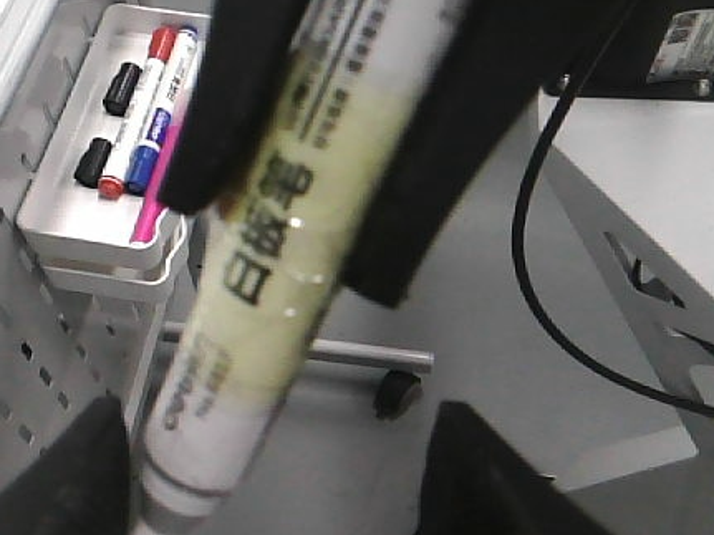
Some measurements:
1. Say right or left: which way should the small white tray located at (88, 212) move to be centred horizontally in this photo?
right
2. Which way along the image's horizontal axis does the white marker located at (264, 277) need to go to meet the white stand located at (676, 227)? Reply with left or right.
right
3. Hey, can you tell me whether the white marker located at (264, 277) is closer to the camera or farther from it than the white stand located at (676, 227)?
closer
4. Is 76 centimeters of forward travel too little to carry the fingertips to the point where they line up with the small white tray located at (88, 212)? Yes or no?
No
